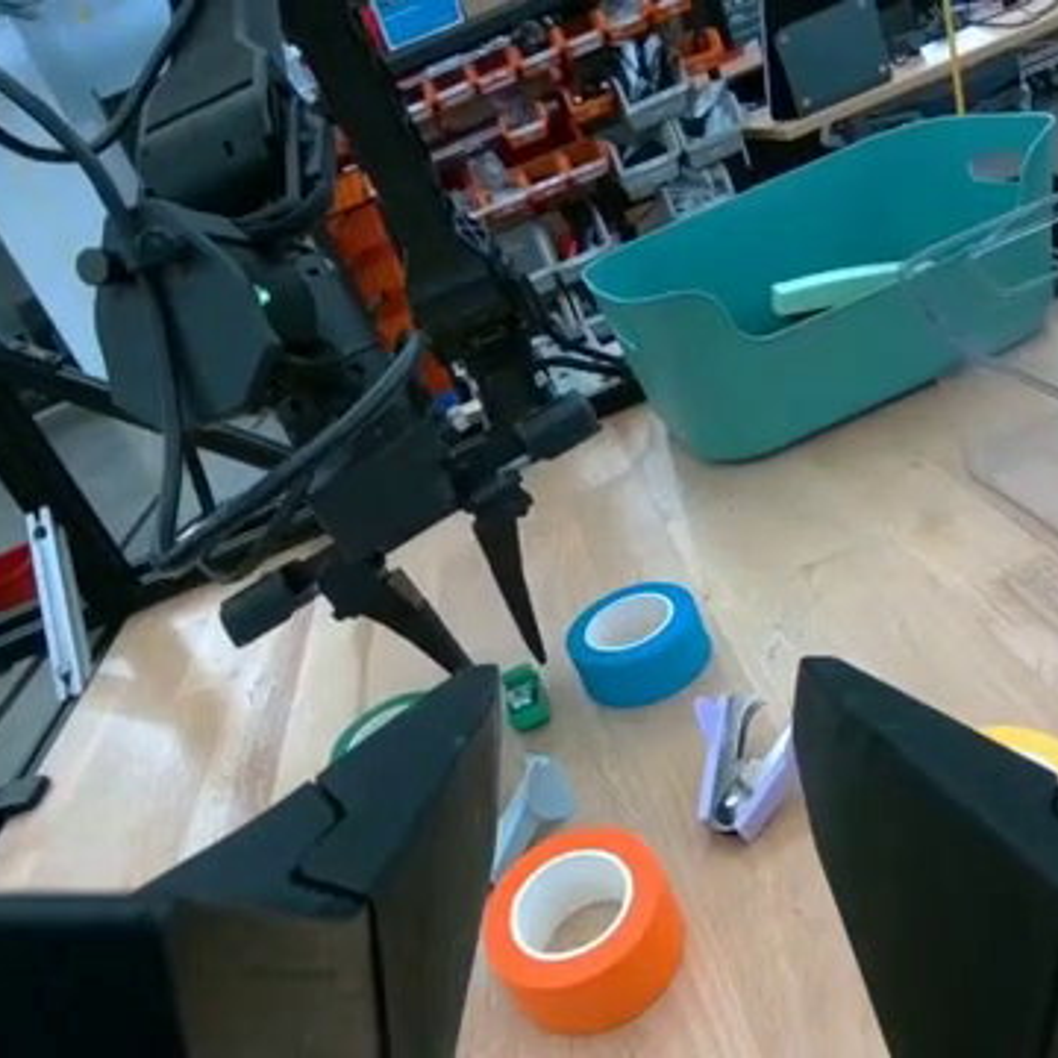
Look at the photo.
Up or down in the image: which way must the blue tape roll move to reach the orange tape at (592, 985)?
Down
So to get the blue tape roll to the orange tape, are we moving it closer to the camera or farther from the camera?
Closer
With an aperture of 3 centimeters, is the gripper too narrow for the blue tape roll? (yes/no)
Yes
